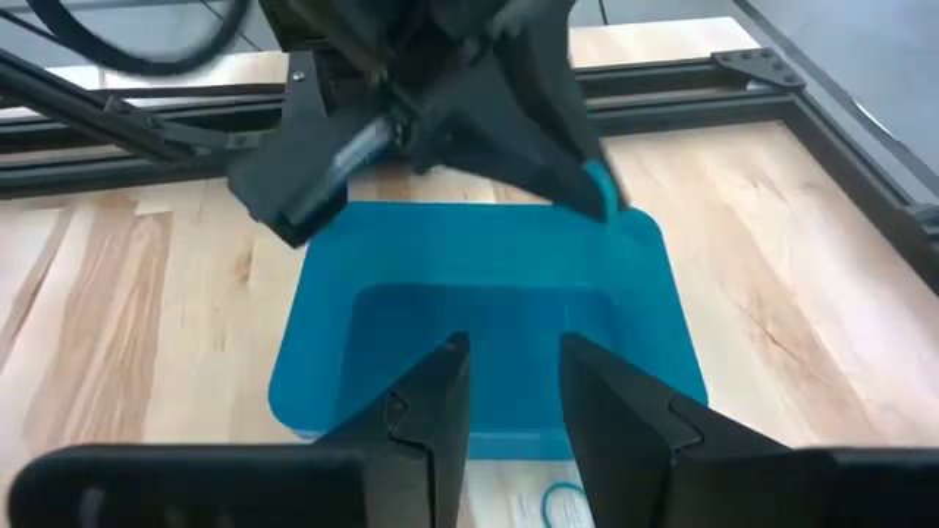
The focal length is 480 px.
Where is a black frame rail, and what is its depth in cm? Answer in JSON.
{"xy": [738, 87], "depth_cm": 43.0}
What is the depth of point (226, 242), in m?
0.330
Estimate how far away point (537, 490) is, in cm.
23.8
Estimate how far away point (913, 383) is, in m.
0.274
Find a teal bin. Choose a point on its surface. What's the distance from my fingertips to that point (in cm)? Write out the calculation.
Where the fingertips would meet: pixel (518, 348), depth: about 10.9 cm
Teal bin: pixel (520, 273), depth: about 29.8 cm
Ahead = object depth - fingertip depth = 29.8 - 10.9 = 18.9 cm
Right of the fingertips: about 1.9 cm
Down from the fingertips: about -1.5 cm
Distance = sqrt(ahead^2 + right^2 + down^2) = sqrt(18.9^2 + 1.9^2 + (-1.5)^2) = 19.1 cm
